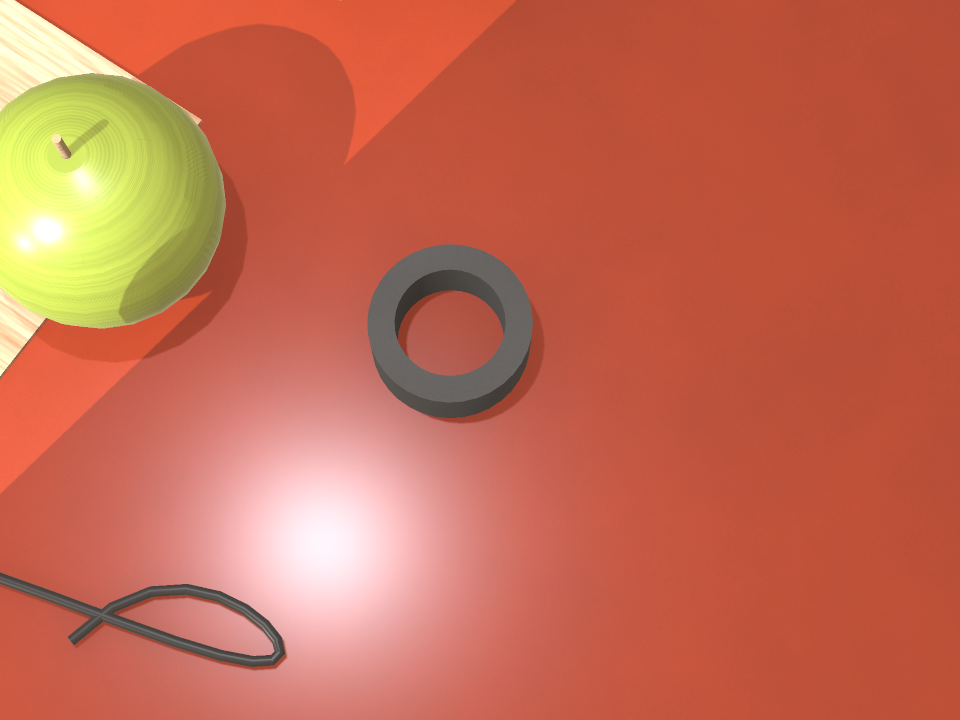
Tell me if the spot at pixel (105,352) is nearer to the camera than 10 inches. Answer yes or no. No.
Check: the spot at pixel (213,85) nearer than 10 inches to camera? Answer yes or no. No.
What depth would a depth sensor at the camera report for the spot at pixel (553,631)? 16.7 inches.
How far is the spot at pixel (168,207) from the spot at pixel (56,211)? 1.1 inches.
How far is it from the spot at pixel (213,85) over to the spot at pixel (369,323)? 4.0 inches.
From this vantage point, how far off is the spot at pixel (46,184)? 15.3 inches.
